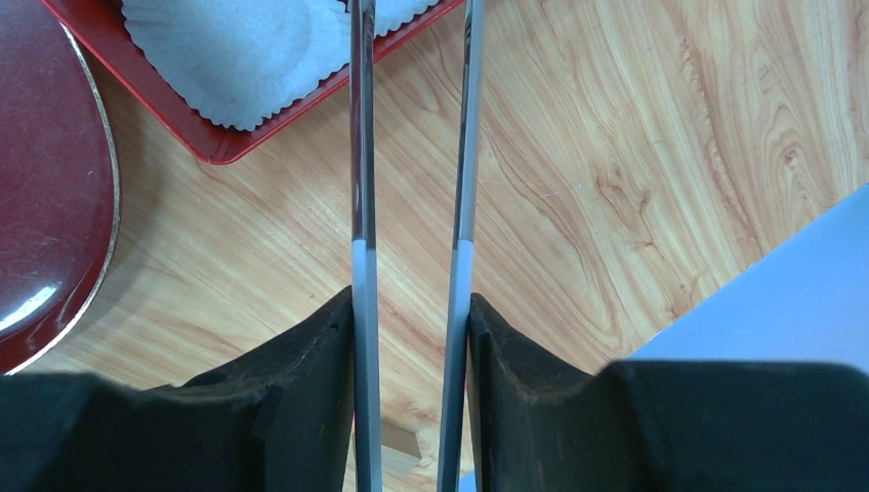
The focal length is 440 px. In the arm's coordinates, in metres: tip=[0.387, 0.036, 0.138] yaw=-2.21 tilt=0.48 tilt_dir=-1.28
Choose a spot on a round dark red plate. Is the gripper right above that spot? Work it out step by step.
Round dark red plate: at (58, 164)
Where the gripper would land: (358, 178)
Error right in the image ~ -0.140 m
Error up in the image ~ 0.024 m
Image right, in the arm's axes = (cos(yaw), sin(yaw)) = (cos(-2.21), sin(-2.21)) = (-0.597, -0.803)
Image up, in the arm's axes = (-sin(yaw), cos(yaw)) = (0.803, -0.597)
Move = error right * image right + error up * image up = -0.140 * (-0.597, -0.803) + 0.024 * (0.803, -0.597) = (0.103, 0.098) m
Goal = tip + move = (0.387, 0.036) + (0.103, 0.098) = (0.490, 0.134) m
Length of the move = sqrt(0.103**2 + 0.098**2) = 0.142 m
Lined up (within 0.02 m)? 0.142 >= 0.02, so no
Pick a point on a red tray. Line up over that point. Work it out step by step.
Red tray: at (215, 142)
Where the gripper would land: (358, 178)
Error right in the image ~ -0.064 m
Error up in the image ~ 0.036 m
Image right, in the arm's axes = (cos(yaw), sin(yaw)) = (cos(-2.21), sin(-2.21)) = (-0.597, -0.803)
Image up, in the arm's axes = (-sin(yaw), cos(yaw)) = (0.803, -0.597)
Move = error right * image right + error up * image up = -0.064 * (-0.597, -0.803) + 0.036 * (0.803, -0.597) = (0.067, 0.030) m
Goal = tip + move = (0.387, 0.036) + (0.067, 0.030) = (0.454, 0.066) m
Length of the move = sqrt(0.067**2 + 0.030**2) = 0.073 m
Lined up already (within 0.02 m)? 0.073 >= 0.02, so no
